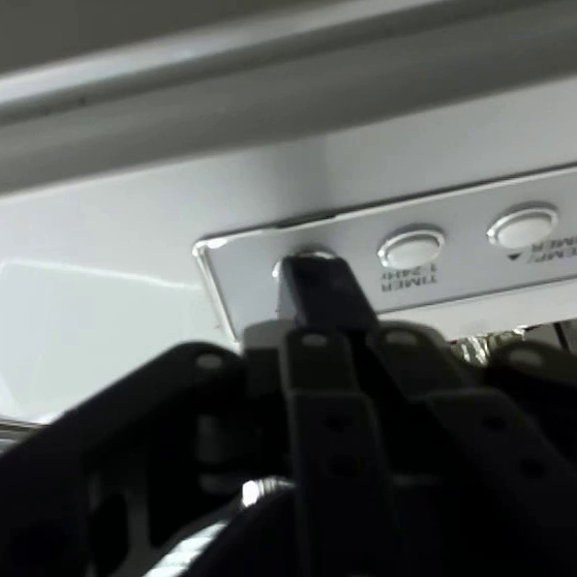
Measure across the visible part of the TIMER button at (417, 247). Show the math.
Real span ≈ 1.5 cm
Endpoints: (380, 259), (444, 239)
Span in pixels = √((444 − 380)² + (259 − 239)²) = 67 px
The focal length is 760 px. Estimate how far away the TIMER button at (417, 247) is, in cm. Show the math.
Depth = focal length × real span / span in pixels = 760 × 1.5 / 67 = 17.0 cm
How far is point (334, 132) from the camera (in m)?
0.15
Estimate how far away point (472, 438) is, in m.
0.09
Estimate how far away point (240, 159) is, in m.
0.15
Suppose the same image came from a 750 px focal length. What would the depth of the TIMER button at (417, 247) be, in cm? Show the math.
Depth = focal length × real span / span in pixels = 750 × 1.5 / 67 = 16.8 cm
